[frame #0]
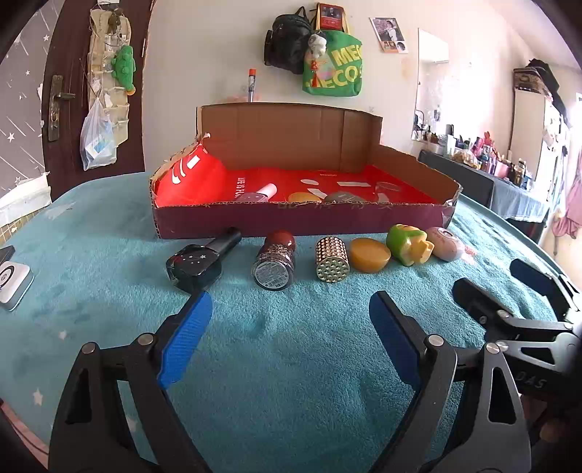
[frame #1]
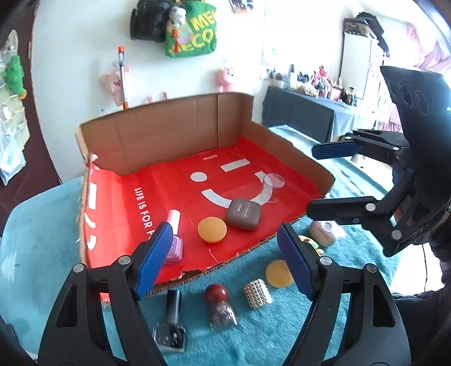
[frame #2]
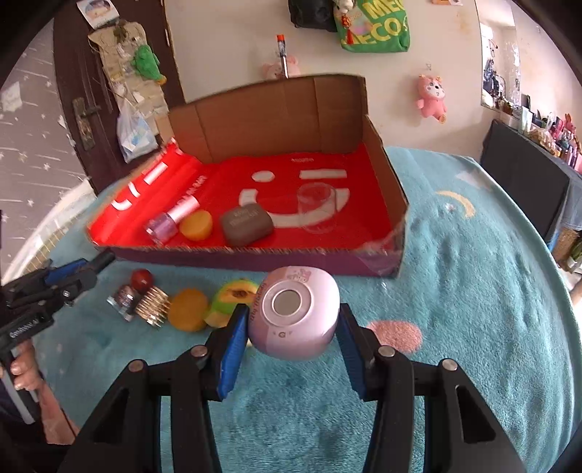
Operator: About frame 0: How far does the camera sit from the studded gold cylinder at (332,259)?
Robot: 159mm.
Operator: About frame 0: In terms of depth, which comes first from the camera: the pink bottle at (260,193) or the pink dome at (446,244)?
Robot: The pink dome.
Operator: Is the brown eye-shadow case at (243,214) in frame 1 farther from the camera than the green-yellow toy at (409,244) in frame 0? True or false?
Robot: True.
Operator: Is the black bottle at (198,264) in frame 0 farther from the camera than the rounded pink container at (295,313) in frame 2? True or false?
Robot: True.
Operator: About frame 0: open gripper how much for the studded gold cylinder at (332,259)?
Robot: 24mm.
